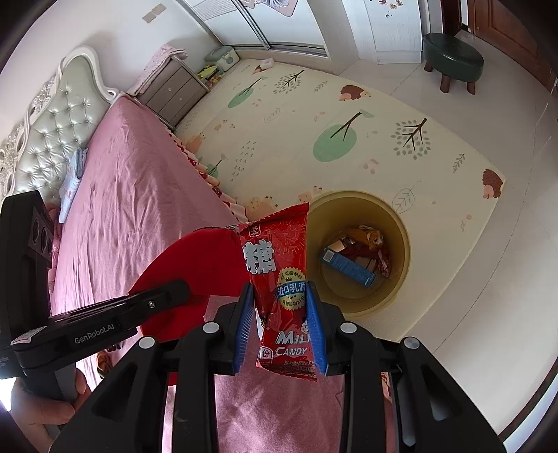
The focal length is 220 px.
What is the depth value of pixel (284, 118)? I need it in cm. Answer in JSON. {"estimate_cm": 94.4}
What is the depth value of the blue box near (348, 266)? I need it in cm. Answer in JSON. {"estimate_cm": 60.4}
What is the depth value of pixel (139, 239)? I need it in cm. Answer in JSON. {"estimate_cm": 34.7}
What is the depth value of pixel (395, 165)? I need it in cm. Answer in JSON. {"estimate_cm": 67.9}
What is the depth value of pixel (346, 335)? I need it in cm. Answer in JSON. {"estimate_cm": 7.3}
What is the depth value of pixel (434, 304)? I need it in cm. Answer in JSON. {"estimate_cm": 52.4}
